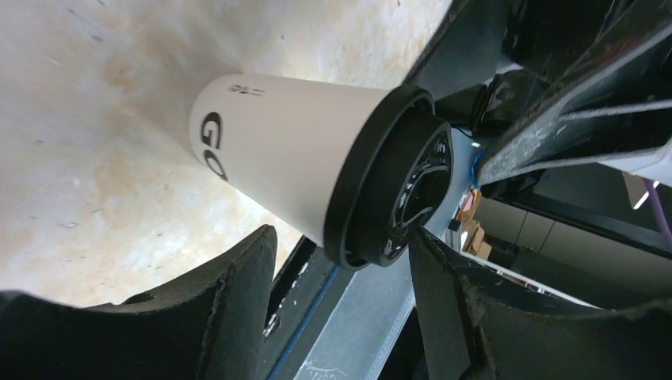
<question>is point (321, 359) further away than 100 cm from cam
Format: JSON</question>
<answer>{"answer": false}</answer>
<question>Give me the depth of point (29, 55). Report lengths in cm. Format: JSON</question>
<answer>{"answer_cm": 12.5}</answer>
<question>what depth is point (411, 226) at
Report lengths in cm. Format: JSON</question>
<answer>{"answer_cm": 15.3}</answer>
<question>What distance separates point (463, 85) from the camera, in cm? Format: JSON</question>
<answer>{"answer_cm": 19.1}</answer>
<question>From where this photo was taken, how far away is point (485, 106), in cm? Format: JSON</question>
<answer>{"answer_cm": 40.9}</answer>
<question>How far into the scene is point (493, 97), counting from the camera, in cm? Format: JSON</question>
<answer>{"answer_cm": 40.0}</answer>
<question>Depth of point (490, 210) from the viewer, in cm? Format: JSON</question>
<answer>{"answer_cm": 416.1}</answer>
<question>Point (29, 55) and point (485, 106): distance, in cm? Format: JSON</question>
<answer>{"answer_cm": 40.7}</answer>
